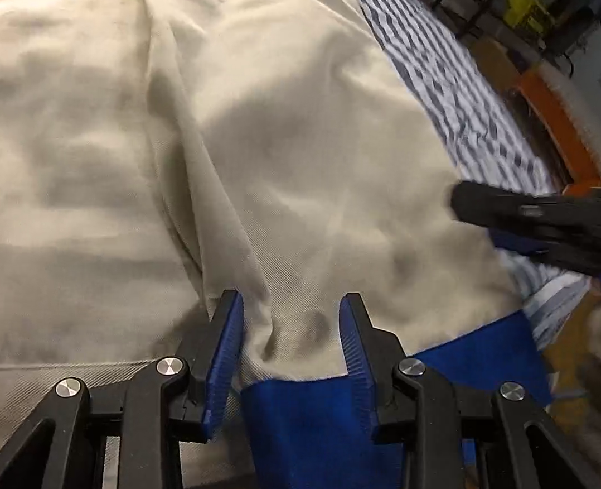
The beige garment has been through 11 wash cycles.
Question: Please report the distance between the lens and the cream jacket at [65, 140]. Measure in inches.
Answer: about 4.7 inches

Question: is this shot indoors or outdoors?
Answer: It looks like it was shot indoors.

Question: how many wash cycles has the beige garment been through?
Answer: 11 wash cycles

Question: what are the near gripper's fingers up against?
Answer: beige and blue fabric

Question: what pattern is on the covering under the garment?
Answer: grey and white stripes

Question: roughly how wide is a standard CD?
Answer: A standard CD is about 12 cm in diameter.

